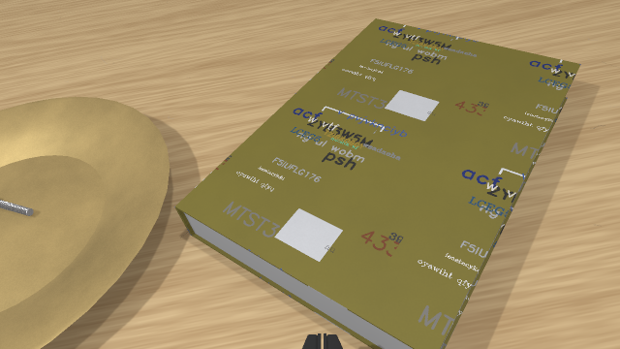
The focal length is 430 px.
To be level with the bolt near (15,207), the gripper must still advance 97 millimetres.
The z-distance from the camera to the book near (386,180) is 226 millimetres.
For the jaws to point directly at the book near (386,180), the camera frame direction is up.
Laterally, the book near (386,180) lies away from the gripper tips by 34 millimetres right.
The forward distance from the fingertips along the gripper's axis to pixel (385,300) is 9 millimetres.
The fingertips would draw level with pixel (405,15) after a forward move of 254 millimetres.
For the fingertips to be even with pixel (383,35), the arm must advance 178 millimetres.
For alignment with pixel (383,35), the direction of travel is right.
